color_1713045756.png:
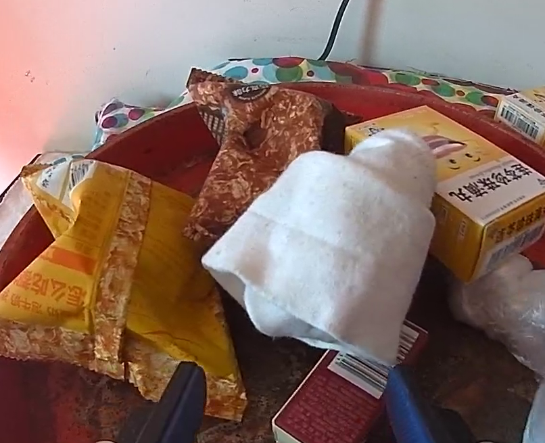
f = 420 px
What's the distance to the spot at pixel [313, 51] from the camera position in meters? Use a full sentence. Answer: The distance between the lens and the spot at pixel [313, 51] is 0.410m.
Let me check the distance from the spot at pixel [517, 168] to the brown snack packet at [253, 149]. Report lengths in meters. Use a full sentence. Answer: Between the spot at pixel [517, 168] and the brown snack packet at [253, 149], the distance is 0.116m.
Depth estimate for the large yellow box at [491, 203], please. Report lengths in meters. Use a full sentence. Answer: From the look of it, the large yellow box at [491, 203] is 0.133m from the camera.
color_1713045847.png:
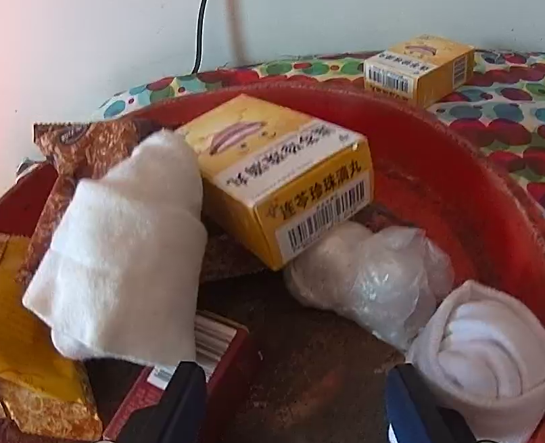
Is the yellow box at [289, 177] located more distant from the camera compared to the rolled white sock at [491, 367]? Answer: Yes
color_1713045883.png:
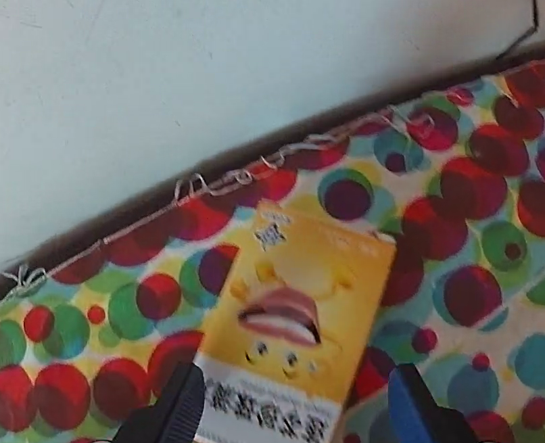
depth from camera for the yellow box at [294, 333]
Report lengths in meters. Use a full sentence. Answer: The range from the camera to the yellow box at [294, 333] is 0.129m.
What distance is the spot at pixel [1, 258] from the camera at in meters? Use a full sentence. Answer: The z-distance from the camera to the spot at pixel [1, 258] is 0.170m.
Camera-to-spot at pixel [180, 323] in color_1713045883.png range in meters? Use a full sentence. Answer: The scene depth at the spot at pixel [180, 323] in color_1713045883.png is 0.163m.
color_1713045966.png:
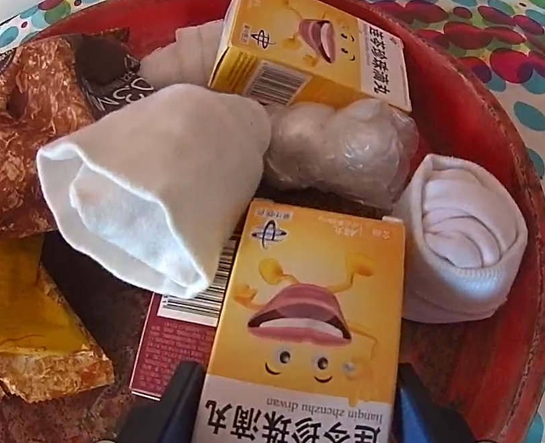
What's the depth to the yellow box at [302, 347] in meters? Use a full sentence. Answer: The distance between the lens and the yellow box at [302, 347] is 0.105m.
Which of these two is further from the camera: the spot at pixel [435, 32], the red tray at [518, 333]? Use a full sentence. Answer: Of the spot at pixel [435, 32] and the red tray at [518, 333], the one farther from the camera is the spot at pixel [435, 32].
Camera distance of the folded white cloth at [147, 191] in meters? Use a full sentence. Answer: In this image, the depth of the folded white cloth at [147, 191] is roughly 0.106m.
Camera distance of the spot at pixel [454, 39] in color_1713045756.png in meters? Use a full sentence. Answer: Seen from the camera, the spot at pixel [454, 39] in color_1713045756.png lies at a depth of 0.355m.
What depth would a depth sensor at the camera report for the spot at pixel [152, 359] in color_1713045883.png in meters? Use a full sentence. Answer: The spot at pixel [152, 359] in color_1713045883.png is at a depth of 0.157m.
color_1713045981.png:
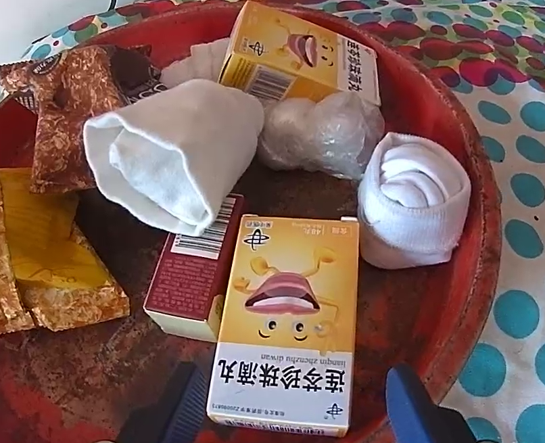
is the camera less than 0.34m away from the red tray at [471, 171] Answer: Yes
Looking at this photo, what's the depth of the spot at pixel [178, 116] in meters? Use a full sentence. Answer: The spot at pixel [178, 116] sits 0.158m from the camera.
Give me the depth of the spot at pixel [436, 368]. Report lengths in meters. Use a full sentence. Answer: The distance between the lens and the spot at pixel [436, 368] is 0.127m.
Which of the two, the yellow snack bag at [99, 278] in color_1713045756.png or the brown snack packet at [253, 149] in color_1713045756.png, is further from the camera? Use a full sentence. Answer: Comparing how far the yellow snack bag at [99, 278] in color_1713045756.png and the brown snack packet at [253, 149] in color_1713045756.png are from the camera, the farther is the brown snack packet.
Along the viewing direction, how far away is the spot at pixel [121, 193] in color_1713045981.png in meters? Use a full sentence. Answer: From where the picture was taken, the spot at pixel [121, 193] in color_1713045981.png is about 0.167m away.
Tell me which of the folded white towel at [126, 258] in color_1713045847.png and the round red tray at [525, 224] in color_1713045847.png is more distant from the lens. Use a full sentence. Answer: From the camera's viewpoint, the farther of the folded white towel at [126, 258] in color_1713045847.png and the round red tray at [525, 224] in color_1713045847.png is the round red tray.
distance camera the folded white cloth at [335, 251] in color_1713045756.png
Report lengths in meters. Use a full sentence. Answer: Looking through the camera, the folded white cloth at [335, 251] in color_1713045756.png is about 0.115m away.
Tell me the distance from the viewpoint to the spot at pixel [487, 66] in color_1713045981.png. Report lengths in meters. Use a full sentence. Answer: The scene depth at the spot at pixel [487, 66] in color_1713045981.png is 0.270m.
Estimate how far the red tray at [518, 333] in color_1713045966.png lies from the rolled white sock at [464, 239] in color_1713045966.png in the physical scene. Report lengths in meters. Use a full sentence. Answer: distance from the rolled white sock at [464, 239] in color_1713045966.png to the red tray at [518, 333] in color_1713045966.png is roughly 0.041m
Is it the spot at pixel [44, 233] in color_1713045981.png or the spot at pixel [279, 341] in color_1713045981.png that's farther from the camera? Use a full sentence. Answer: Between the spot at pixel [279, 341] in color_1713045981.png and the spot at pixel [44, 233] in color_1713045981.png, the one that lies farther from the camera is the spot at pixel [44, 233] in color_1713045981.png.
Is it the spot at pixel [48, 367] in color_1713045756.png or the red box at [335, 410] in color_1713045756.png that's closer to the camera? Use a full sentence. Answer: Depth-wise, of the spot at pixel [48, 367] in color_1713045756.png and the red box at [335, 410] in color_1713045756.png, the nearer is the red box at [335, 410] in color_1713045756.png.
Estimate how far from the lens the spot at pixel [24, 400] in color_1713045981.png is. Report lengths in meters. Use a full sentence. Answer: The camera sees the spot at pixel [24, 400] in color_1713045981.png at a depth of 0.167m.
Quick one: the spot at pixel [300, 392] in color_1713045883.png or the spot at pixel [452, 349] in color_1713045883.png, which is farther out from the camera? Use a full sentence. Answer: Between the spot at pixel [300, 392] in color_1713045883.png and the spot at pixel [452, 349] in color_1713045883.png, the one that lies farther from the camera is the spot at pixel [452, 349] in color_1713045883.png.
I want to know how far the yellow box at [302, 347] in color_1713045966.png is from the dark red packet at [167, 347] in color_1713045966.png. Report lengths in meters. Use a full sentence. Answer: The yellow box at [302, 347] in color_1713045966.png and the dark red packet at [167, 347] in color_1713045966.png sit about 0.050m from each other.
